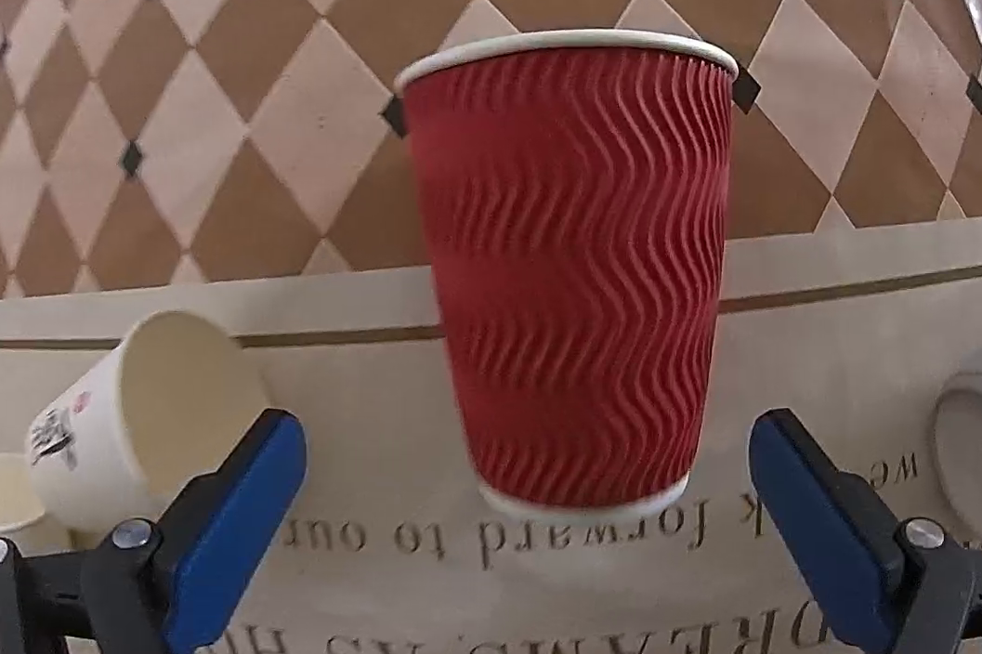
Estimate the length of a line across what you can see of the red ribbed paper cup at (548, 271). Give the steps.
Physical span ≈ 6.8 cm
Opposite edges: (433, 269), (720, 276)
Apparent span = sqrt((720 - 433)^2 + (276 - 269)^2) = 287 px
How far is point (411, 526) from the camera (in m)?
0.188
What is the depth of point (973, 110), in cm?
18.8
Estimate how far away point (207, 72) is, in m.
0.199
